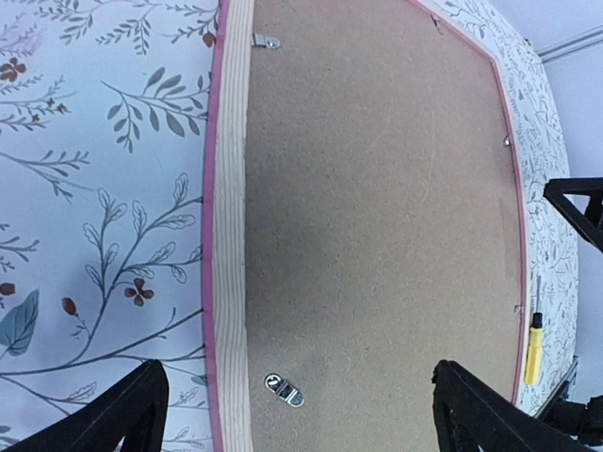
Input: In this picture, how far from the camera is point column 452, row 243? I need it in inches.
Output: 8.6 inches
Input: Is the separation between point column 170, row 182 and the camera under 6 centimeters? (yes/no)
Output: No
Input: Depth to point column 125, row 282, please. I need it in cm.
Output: 12.4 centimeters
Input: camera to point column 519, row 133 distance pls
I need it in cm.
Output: 35.7 centimeters
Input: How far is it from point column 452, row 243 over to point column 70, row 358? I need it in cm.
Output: 24.4 centimeters
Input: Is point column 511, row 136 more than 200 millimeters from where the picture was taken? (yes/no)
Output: Yes
